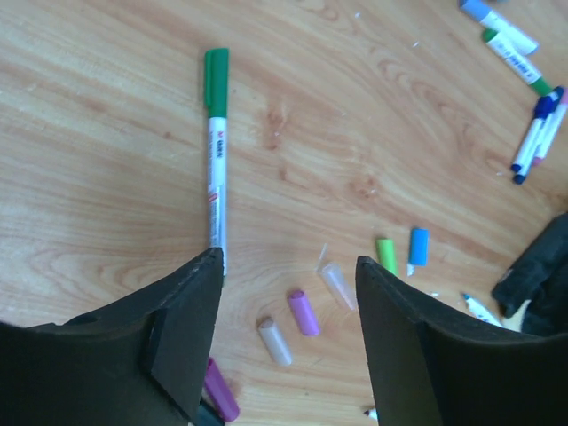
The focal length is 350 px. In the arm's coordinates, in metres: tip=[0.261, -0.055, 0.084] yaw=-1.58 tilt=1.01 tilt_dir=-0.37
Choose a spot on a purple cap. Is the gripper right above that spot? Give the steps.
Purple cap: at (304, 315)
Spot straight below the gripper: (228, 249)
Gap right in the picture ≈ 0.053 m
Gap up in the picture ≈ -0.045 m
Picture right, in the arm's axes = (cos(yaw), sin(yaw)) = (cos(-1.58), sin(-1.58)) = (-0.009, -1.000)
Picture up, in the arm's axes = (-sin(yaw), cos(yaw)) = (1.000, -0.009)
Move = gap right * picture right + gap up * picture up = 0.053 * (-0.009, -1.000) + (-0.045) * (1.000, -0.009) = (-0.045, -0.053) m
Goal = tip + move = (0.261, -0.055) + (-0.045, -0.053) = (0.216, -0.108) m
Distance to move = sqrt((-0.045)^2 + (-0.053)^2) = 0.070 m
Lined up (within 0.02 m)? 0.070 >= 0.02, so no
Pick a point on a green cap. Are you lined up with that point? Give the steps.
Green cap: at (216, 79)
Spot straight below the gripper: (228, 249)
Gap right in the picture ≈ -0.016 m
Gap up in the picture ≈ 0.099 m
Picture right, in the arm's axes = (cos(yaw), sin(yaw)) = (cos(-1.58), sin(-1.58)) = (-0.009, -1.000)
Picture up, in the arm's axes = (-sin(yaw), cos(yaw)) = (1.000, -0.009)
Move = gap right * picture right + gap up * picture up = -0.016 * (-0.009, -1.000) + 0.099 * (1.000, -0.009) = (0.099, 0.015) m
Goal = tip + move = (0.261, -0.055) + (0.099, 0.015) = (0.360, -0.040) m
Distance to move = sqrt(0.099^2 + 0.015^2) = 0.100 m
Lined up (within 0.02 m)? 0.100 >= 0.02, so no
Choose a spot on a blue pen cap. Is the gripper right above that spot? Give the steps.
Blue pen cap: at (419, 235)
Spot straight below the gripper: (228, 249)
Gap right in the picture ≈ 0.165 m
Gap up in the picture ≈ 0.011 m
Picture right, in the arm's axes = (cos(yaw), sin(yaw)) = (cos(-1.58), sin(-1.58)) = (-0.009, -1.000)
Picture up, in the arm's axes = (-sin(yaw), cos(yaw)) = (1.000, -0.009)
Move = gap right * picture right + gap up * picture up = 0.165 * (-0.009, -1.000) + 0.011 * (1.000, -0.009) = (0.010, -0.165) m
Goal = tip + move = (0.261, -0.055) + (0.010, -0.165) = (0.271, -0.220) m
Distance to move = sqrt(0.010^2 + (-0.165)^2) = 0.165 m
Lined up (within 0.02 m)? 0.165 >= 0.02, so no
